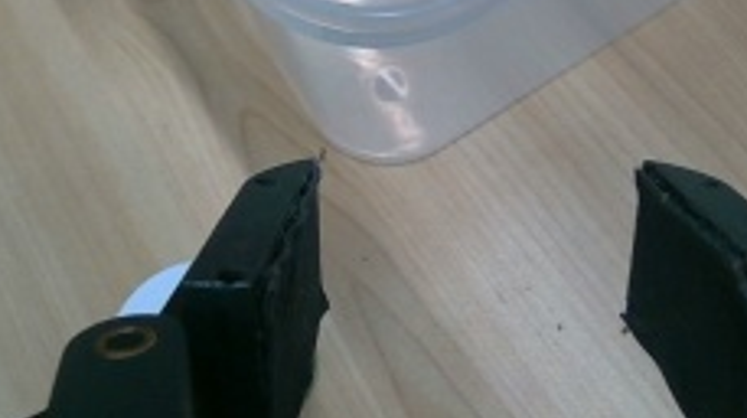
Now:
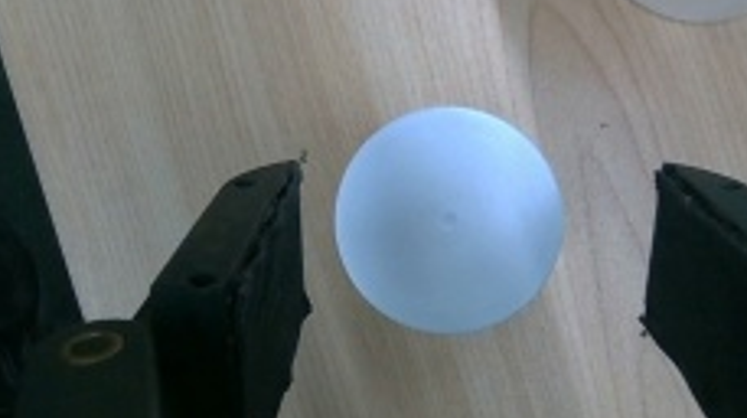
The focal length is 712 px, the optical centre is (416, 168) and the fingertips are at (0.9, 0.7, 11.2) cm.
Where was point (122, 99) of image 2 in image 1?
out of view
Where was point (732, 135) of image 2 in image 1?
[467, 236]
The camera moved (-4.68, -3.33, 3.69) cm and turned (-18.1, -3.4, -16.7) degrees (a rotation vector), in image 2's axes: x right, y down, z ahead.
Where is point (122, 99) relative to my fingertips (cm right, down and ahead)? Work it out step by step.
Match in image 1: out of view, so can't triangulate
Estimated depth ≈ 17.8 cm
Right of the camera = (x - centre x) · depth / focal length = (122 - 416) · 17.8 / 712 = -7.3 cm
Down from the camera = (y - centre y) · depth / focal length = (99 - 168) · 17.8 / 712 = -1.7 cm
From the fingertips = (right, down, depth) - fingertips = (-7.3, -1.7, 17.8) - (0.9, 0.7, 11.2) = (-8.2, -2.4, 6.6) cm
Between the fingers? no
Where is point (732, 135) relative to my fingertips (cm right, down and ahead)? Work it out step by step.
Match in image 1: (467, 236)
Lens distortion: small
Corrected for the turn = (467, 236) rotated by (18.1, 3.4, 16.7) degrees = (522, 30)
Parallax in x = 522 - 732 = -210 px
Pixels from centre = 522 - 416 = 106 px
Depth = (focal length · move right - pixels from centre · move ahead) / parallax = (712 · (-4.68) - 106 · 3.69) / (-210) = (-3332.16 - 391.14) / (-210) = -3723.3 / (-210) = 17.7 cm
Right of the camera = (x - centre x) · depth / focal length = (732 - 416) · 17.7 / 712 = 7.9 cm
Down from the camera = (y - centre y) · depth / focal length = (135 - 168) · 17.7 / 712 = -0.8 cm
From the fingertips = (right, down, depth) - fingertips = (7.9, -0.8, 17.7) - (0.9, 0.7, 11.2) = (7.0, -1.5, 6.5) cm
Between the fingers? no
